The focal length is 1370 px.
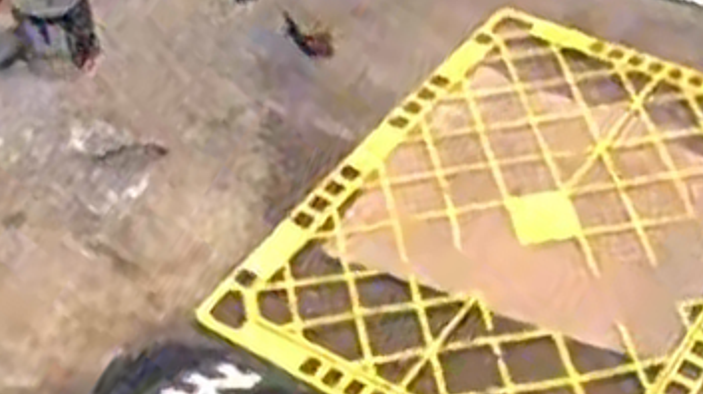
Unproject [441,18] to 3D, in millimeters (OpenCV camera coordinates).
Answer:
(78, -156, 1188)

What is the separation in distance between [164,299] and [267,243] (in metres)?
0.088

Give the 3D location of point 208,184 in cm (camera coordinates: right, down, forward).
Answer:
(-11.3, -1.0, 107.7)

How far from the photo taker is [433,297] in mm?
962

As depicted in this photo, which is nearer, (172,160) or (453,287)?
(453,287)

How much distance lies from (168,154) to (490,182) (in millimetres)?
260

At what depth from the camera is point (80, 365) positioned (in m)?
0.948

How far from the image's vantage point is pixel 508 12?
1.187 meters

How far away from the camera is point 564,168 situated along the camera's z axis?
3.433ft

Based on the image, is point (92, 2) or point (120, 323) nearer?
point (120, 323)

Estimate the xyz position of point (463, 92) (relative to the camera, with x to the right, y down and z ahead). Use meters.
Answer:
(0.092, -0.086, 1.118)

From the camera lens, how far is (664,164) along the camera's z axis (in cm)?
104.1

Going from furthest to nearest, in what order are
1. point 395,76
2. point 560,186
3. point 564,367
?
1. point 395,76
2. point 560,186
3. point 564,367

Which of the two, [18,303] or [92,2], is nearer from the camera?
[18,303]

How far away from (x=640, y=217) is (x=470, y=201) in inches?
4.90

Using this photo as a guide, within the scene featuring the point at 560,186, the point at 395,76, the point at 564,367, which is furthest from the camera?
the point at 395,76

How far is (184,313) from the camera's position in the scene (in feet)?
3.191

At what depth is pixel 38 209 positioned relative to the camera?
1.065 metres

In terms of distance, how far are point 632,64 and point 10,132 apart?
515 mm

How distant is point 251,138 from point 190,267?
155 mm

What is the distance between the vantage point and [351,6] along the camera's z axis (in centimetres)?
119.3

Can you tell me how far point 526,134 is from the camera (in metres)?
1.071

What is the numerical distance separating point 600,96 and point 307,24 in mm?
263
